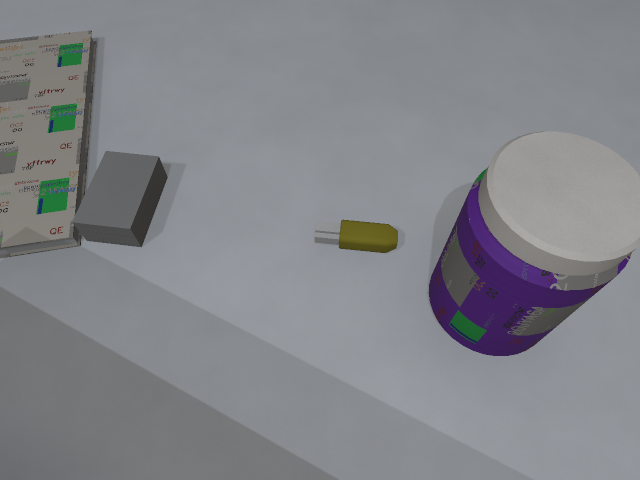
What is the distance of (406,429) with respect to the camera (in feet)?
0.781

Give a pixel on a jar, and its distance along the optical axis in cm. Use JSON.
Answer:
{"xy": [535, 241], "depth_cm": 17.1}

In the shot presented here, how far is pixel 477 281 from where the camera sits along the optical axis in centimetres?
20.6

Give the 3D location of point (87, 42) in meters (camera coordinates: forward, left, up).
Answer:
(0.374, 0.182, 0.155)

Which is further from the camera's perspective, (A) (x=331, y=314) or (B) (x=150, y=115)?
(B) (x=150, y=115)

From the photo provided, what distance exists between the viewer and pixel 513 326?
0.216 metres

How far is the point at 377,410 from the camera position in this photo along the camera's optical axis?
24.3 centimetres

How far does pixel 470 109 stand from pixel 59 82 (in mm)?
303

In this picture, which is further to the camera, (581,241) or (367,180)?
(367,180)

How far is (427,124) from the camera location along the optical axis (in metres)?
0.346

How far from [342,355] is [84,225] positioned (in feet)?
0.544

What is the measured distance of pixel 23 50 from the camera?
369 mm

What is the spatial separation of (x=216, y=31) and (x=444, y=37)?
0.190m

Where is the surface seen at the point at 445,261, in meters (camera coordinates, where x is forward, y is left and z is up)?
(0.234, -0.062, -0.011)

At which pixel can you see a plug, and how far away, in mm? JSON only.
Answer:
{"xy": [357, 235], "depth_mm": 280}

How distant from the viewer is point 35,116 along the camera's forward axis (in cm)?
33.3

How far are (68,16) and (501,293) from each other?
1.370 feet

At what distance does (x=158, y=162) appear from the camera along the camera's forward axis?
30.2 cm

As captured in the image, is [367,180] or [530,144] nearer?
[530,144]
